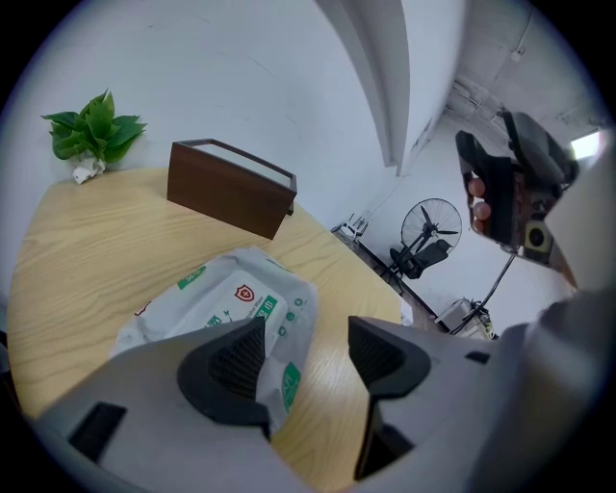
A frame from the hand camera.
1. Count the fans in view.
One fan
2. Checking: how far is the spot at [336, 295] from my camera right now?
0.8 feet
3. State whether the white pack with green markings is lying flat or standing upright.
Lying flat
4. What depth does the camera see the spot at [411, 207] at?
7.3 feet
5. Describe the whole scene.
A wide fisheye view shows a light wooden table against a white wall, with a white and green pack, a brown box and a leafy green plant on it. A gripper with dark jaws reaches in from the bottom of the view. In the background to the right are a black fan and, nearer the camera, a hand holding a dark device.
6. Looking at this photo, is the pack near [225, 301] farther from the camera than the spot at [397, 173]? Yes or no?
no
